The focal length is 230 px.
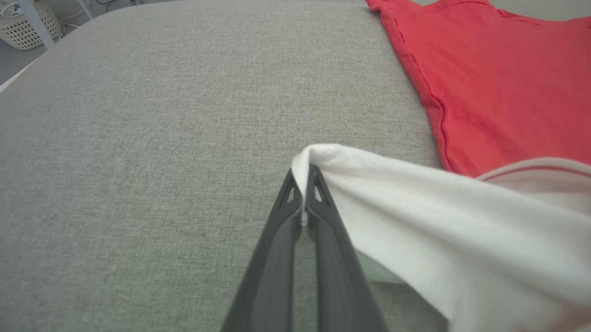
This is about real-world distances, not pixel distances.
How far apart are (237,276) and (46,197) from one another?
0.13 metres

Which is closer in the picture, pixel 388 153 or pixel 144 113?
pixel 388 153

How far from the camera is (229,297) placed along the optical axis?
10.1 centimetres

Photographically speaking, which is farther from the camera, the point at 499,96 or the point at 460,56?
the point at 460,56

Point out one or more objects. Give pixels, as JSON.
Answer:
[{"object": "slanted white furniture leg", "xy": [38, 26]}]

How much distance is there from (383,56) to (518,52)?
0.14 m

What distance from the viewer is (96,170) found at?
0.14 meters

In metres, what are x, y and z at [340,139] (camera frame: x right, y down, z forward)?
(0.030, -0.013, 0.146)

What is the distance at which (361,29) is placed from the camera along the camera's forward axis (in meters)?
0.23

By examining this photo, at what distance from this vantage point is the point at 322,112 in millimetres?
159

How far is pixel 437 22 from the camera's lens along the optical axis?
0.23 m

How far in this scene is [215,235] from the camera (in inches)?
4.53

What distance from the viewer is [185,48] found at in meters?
0.21

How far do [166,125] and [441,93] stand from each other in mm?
197

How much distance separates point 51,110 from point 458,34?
1.219 ft

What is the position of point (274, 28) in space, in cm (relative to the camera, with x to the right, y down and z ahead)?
(-2.1, -13.2, 22.6)

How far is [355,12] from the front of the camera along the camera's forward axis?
251 millimetres

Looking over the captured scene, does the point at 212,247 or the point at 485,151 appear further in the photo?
the point at 485,151
